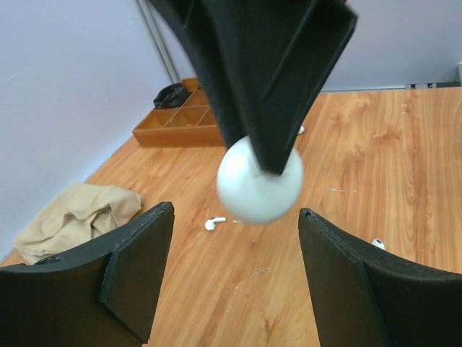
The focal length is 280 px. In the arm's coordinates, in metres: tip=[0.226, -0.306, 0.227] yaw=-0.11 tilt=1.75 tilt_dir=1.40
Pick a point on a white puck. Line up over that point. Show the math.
White puck: at (260, 191)
Spot straight below the gripper: (234, 211)
Error right in the image: about 0.017 m
Error up in the image: about -0.002 m
Image right, in the arm's axes = (cos(yaw), sin(yaw)) = (cos(-0.11), sin(-0.11)) = (0.994, -0.110)
Image up, in the arm's axes = (-sin(yaw), cos(yaw)) = (0.110, 0.994)
Move = error right * image right + error up * image up = 0.017 * (0.994, -0.110) + (-0.002) * (0.110, 0.994) = (0.017, -0.004) m
Goal = tip + move = (0.226, -0.306) + (0.017, -0.004) = (0.243, -0.310) m
Length of the move = sqrt(0.017^2 + (-0.004)^2) = 0.017 m
Lined up to begin with (within 0.02 m)? 0.017 < 0.02, so yes
